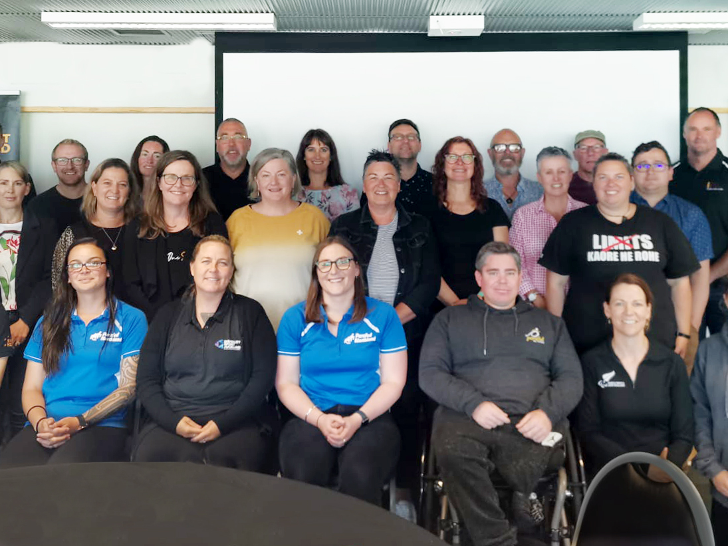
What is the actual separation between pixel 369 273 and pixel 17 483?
2320 millimetres

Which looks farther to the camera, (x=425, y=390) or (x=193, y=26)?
(x=193, y=26)

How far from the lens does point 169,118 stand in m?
5.07

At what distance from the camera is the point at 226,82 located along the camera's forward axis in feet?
15.4

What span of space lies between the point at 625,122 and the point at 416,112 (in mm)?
1320

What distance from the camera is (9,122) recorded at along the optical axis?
4.93 metres

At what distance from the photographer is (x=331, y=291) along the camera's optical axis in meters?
2.97

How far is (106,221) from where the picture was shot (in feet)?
11.1

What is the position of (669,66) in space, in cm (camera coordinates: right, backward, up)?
(193, -472, 130)

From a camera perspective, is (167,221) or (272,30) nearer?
(167,221)

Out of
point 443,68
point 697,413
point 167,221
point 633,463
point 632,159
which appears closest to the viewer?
point 633,463

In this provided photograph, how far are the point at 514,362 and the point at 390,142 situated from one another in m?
1.75

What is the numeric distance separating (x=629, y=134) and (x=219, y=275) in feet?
9.94

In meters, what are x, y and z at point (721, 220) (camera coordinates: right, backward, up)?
(1.94, -4.07, 0.29)

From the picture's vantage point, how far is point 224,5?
415 cm

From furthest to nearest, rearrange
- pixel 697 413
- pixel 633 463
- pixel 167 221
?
pixel 167 221
pixel 697 413
pixel 633 463

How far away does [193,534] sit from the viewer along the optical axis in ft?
3.50

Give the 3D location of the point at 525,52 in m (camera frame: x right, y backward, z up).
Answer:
(1.04, -4.76, 1.42)

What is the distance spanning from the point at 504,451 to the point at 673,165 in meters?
2.45

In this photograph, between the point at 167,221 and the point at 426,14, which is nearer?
the point at 167,221

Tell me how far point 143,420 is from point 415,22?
2.90 meters

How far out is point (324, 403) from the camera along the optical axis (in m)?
2.93

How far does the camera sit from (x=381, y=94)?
4737 mm
